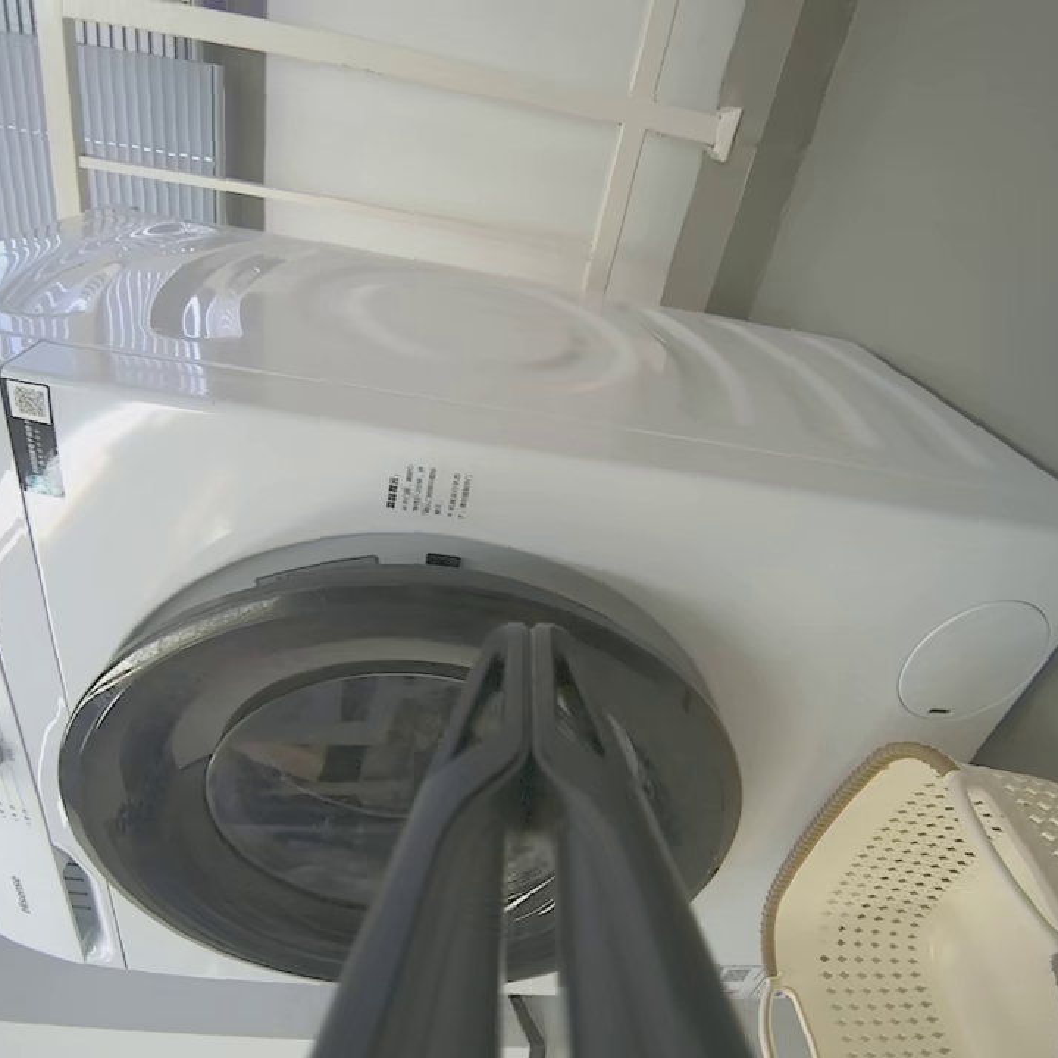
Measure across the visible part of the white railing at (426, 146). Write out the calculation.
Real size ≈ 96.7 cm
Endpoints: (49, 146), (731, 146)
Size in pixels = 731 − 49 = 682 px
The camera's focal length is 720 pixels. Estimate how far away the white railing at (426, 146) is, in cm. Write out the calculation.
Depth = focal length × real size / size in pixels = 720 × 96.7 / 682 = 102.1 cm
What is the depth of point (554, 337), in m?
0.57
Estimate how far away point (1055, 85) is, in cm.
58.8
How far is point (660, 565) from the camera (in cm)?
44.0
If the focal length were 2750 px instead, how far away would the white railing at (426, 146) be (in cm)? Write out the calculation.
Depth = focal length × real size / size in pixels = 2750 × 96.7 / 682 = 389.9 cm
